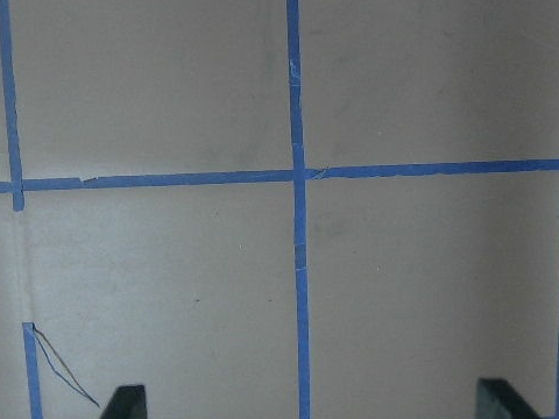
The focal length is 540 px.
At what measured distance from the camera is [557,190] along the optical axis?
48.5cm

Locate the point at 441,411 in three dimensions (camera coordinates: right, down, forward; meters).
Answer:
(0.151, 0.189, 0.512)

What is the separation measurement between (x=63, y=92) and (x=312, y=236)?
0.819 ft

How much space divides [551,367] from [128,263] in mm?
400

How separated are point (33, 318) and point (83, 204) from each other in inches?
4.55

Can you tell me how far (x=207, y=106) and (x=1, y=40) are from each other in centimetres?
18.3

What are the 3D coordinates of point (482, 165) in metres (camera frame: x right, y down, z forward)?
(0.179, -0.039, 0.480)

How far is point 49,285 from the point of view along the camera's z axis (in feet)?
1.585

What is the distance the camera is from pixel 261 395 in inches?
19.86

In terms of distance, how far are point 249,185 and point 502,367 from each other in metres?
0.288

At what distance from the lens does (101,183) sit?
18.56 inches

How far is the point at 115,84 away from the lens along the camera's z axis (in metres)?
0.459

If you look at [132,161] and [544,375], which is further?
[544,375]

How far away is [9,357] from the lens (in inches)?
19.36

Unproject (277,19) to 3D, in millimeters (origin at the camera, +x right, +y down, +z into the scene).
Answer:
(-2, -161, 456)

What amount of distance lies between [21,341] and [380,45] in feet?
1.358

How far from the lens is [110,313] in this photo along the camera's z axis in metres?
0.489

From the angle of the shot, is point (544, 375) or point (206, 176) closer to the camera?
point (206, 176)

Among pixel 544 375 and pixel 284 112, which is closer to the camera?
pixel 284 112

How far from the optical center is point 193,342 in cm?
49.5

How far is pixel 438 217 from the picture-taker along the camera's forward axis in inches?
19.10
